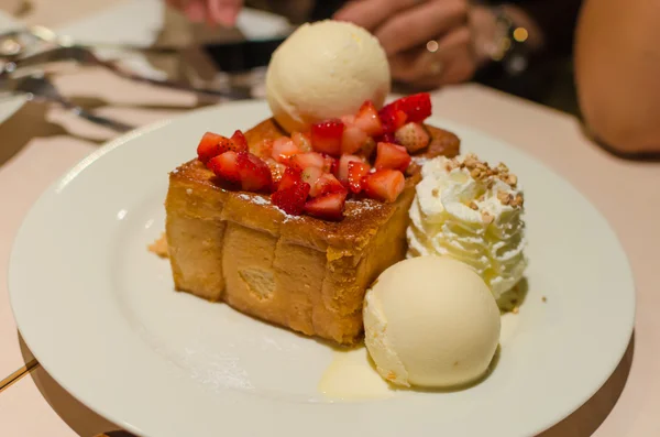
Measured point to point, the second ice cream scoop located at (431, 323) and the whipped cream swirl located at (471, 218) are 0.055 m apart.
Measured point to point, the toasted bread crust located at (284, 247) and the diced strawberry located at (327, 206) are 0.028 m apart.
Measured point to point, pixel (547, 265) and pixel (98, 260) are 0.205 m apart.
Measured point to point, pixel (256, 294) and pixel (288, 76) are 0.104 m apart.
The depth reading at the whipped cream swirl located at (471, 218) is 0.412 m.
